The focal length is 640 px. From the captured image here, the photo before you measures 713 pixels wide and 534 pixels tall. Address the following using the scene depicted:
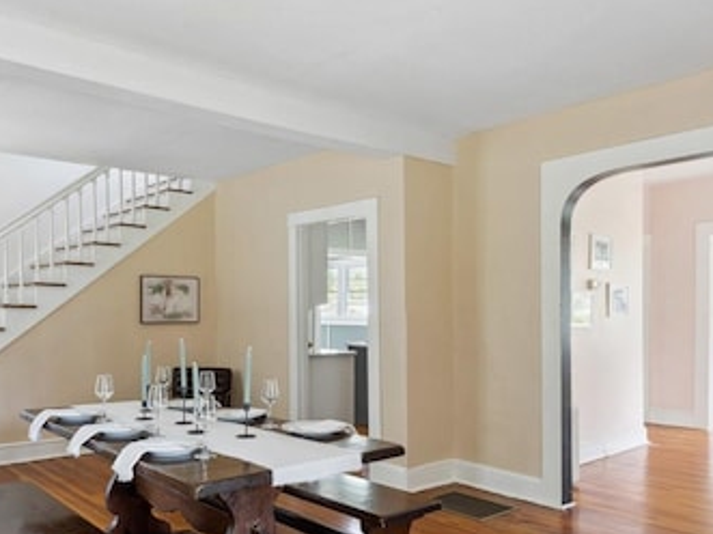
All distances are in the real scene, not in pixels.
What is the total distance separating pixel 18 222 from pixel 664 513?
19.0ft

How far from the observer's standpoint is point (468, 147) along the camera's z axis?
5.00 m

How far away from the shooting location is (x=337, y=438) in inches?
112

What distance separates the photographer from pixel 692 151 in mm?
3793

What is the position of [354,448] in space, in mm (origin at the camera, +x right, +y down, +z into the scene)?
(-12, 755, 2608)

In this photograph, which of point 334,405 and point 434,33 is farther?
point 334,405

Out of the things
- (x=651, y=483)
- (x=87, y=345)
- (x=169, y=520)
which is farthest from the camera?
(x=87, y=345)

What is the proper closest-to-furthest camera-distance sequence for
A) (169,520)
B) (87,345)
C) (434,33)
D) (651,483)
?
(434,33) < (169,520) < (651,483) < (87,345)

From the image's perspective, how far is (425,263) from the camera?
482 centimetres

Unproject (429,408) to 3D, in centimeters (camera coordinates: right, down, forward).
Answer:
(54, 106, 476)

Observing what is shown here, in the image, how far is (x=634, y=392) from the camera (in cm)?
614

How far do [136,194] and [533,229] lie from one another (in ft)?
14.2

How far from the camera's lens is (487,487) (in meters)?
4.64

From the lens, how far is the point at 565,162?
4362mm

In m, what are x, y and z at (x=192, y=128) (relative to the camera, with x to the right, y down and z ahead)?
(-1.23, -1.02, 4.81)

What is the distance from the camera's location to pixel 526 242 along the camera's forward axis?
456 centimetres

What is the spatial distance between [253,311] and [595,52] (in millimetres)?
3968

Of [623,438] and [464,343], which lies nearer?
[464,343]

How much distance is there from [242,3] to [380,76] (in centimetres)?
110

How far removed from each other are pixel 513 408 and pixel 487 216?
1.41 m

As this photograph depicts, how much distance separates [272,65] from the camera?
3.51 m

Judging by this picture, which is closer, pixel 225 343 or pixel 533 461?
pixel 533 461

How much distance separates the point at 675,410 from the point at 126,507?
612 cm
